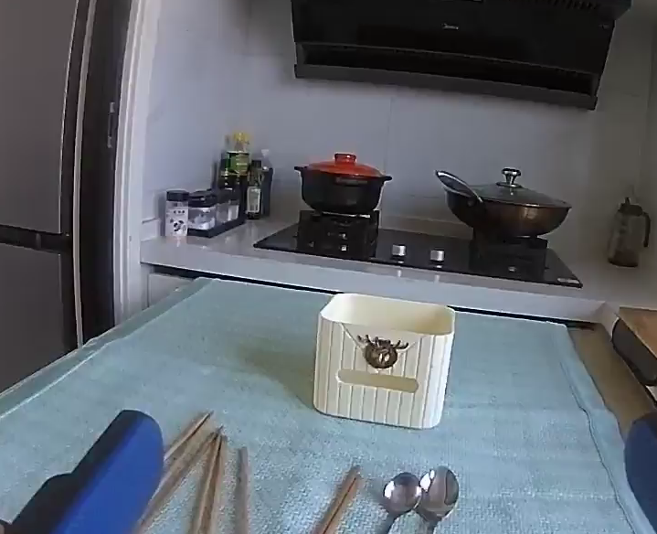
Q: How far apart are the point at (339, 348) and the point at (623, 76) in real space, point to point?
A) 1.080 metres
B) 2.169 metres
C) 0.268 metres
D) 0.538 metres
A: A
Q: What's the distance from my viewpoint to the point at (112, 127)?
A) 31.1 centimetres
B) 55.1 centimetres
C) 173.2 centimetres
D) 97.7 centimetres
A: D
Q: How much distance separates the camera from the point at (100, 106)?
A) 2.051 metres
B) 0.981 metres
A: B
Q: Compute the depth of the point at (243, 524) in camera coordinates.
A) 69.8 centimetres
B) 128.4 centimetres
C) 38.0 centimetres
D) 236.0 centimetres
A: C
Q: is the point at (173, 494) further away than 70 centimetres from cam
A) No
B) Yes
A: A
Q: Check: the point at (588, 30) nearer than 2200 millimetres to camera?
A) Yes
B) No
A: A
